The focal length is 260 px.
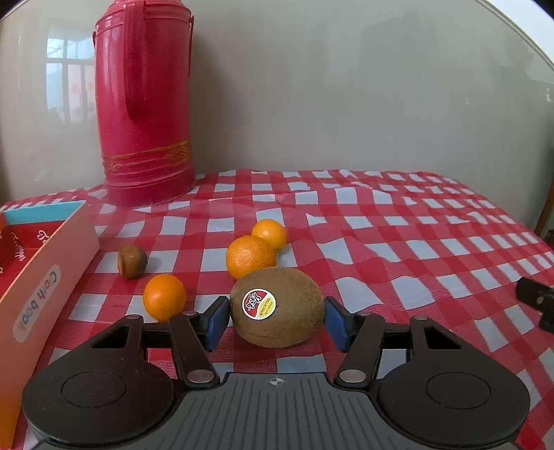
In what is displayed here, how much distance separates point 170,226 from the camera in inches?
10.82

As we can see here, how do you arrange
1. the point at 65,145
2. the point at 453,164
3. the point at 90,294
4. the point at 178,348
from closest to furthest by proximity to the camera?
the point at 178,348 < the point at 90,294 < the point at 65,145 < the point at 453,164

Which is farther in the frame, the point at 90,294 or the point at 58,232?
the point at 90,294

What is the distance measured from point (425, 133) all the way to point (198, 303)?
0.55 metres

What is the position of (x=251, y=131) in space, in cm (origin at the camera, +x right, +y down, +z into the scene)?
(-4.4, -19.2, 43.3)

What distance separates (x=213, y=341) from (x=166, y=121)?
295 mm

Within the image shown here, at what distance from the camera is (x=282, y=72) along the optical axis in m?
0.38

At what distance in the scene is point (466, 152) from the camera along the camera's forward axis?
49.5 cm

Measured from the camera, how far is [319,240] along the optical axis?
25.6cm

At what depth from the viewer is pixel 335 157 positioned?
1.564ft

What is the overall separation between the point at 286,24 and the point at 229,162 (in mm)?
282

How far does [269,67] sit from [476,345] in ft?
1.56

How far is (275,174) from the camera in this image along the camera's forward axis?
0.43 metres

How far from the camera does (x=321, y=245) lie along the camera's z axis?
24.7 centimetres

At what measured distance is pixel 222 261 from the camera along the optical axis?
22.8 centimetres

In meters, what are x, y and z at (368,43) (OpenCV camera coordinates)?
(0.174, -0.370, 0.361)

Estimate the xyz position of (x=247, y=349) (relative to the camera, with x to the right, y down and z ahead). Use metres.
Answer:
(-0.019, 0.069, 0.150)

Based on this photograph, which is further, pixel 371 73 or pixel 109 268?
pixel 371 73

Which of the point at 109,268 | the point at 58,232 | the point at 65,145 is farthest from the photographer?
the point at 65,145

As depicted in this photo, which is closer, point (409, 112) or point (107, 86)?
point (107, 86)

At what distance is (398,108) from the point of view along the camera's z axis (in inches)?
17.09

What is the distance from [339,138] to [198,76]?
285 mm

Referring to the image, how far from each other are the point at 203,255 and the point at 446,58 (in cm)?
62.5
